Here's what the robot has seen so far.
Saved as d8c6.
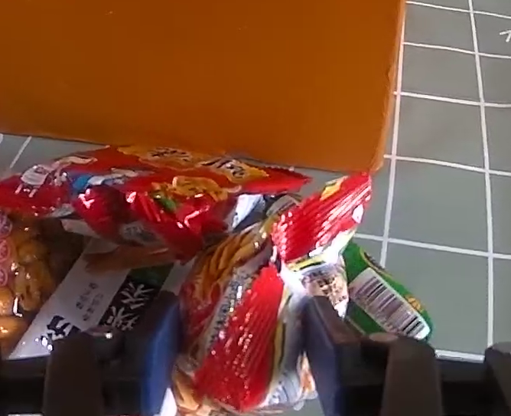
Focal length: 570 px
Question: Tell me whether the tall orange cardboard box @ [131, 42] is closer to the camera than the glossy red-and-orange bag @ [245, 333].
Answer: no

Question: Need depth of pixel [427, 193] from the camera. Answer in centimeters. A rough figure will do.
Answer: 26 cm

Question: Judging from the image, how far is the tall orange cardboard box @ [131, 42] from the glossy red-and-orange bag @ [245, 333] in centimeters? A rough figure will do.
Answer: 16 cm

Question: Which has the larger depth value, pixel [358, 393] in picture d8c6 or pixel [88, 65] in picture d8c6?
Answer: pixel [88, 65] in picture d8c6

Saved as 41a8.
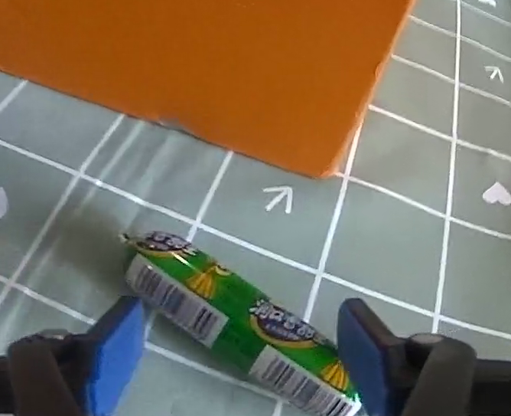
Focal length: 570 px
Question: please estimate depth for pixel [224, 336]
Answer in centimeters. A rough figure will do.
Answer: 16 cm

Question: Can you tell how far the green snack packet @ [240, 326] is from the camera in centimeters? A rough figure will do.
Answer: 16 cm

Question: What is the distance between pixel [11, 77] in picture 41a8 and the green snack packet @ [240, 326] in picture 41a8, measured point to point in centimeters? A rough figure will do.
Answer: 15 cm

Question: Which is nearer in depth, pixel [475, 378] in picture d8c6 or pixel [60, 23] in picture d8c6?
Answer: pixel [475, 378] in picture d8c6

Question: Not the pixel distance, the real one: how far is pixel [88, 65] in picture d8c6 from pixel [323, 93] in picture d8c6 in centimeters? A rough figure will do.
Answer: 11 cm

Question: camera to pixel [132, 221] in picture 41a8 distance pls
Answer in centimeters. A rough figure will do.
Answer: 20 cm

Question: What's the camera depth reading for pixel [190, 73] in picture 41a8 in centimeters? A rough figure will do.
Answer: 20 cm

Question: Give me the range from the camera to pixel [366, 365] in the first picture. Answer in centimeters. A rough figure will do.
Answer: 9 cm

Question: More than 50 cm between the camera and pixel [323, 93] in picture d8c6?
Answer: no

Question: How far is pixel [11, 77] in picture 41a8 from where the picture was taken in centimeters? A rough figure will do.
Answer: 23 cm

